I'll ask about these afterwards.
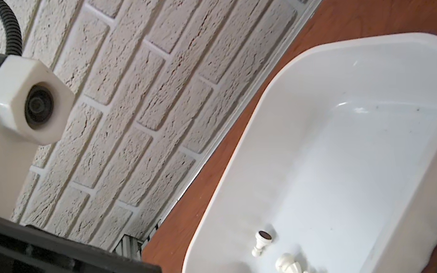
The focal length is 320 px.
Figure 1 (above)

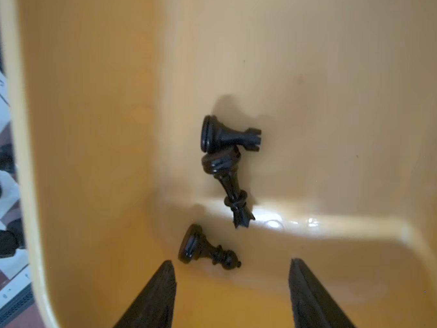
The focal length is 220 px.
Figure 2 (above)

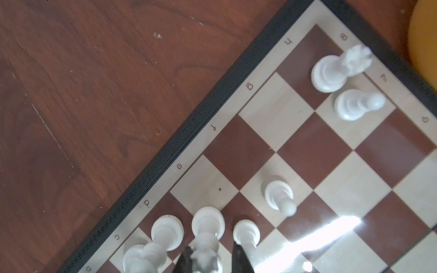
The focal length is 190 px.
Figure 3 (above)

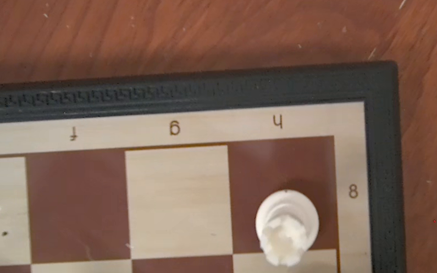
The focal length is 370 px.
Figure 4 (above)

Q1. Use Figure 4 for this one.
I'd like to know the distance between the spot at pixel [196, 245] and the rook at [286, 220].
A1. 1 in

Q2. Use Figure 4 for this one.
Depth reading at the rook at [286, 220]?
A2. 4 in

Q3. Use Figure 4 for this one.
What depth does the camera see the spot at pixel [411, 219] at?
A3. 5 in

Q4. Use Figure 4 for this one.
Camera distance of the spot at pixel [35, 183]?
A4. 5 in

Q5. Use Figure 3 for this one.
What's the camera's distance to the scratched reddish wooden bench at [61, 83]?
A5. 6 in

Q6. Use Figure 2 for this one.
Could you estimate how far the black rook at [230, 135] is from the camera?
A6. 4 in

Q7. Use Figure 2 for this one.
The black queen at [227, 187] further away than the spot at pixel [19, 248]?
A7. no

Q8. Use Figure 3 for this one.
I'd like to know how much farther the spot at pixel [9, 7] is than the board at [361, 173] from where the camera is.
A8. 1 in

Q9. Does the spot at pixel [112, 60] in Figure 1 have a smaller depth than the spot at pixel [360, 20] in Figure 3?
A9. no

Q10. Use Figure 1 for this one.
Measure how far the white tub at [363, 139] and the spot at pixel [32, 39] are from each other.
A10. 16 in

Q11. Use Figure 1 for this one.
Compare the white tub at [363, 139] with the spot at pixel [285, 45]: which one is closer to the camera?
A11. the white tub at [363, 139]

